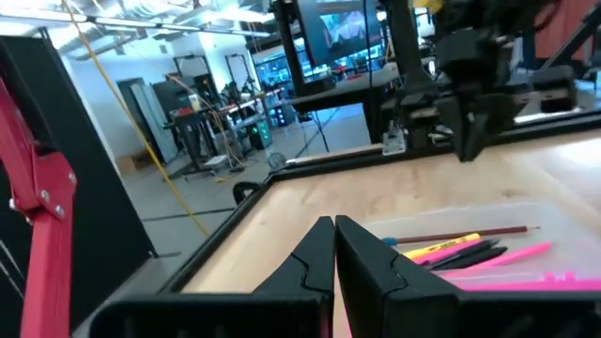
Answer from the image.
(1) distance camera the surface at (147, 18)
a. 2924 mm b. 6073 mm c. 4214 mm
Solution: c
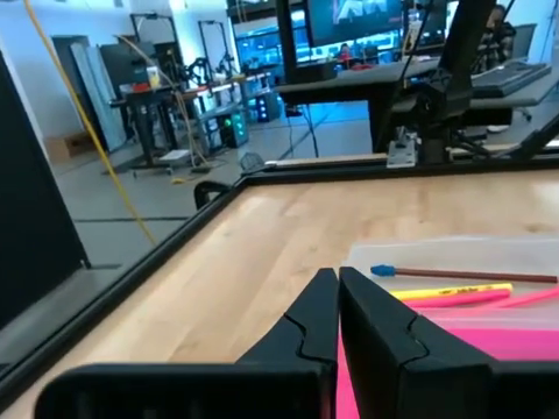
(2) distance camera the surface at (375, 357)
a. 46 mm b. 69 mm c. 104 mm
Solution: b
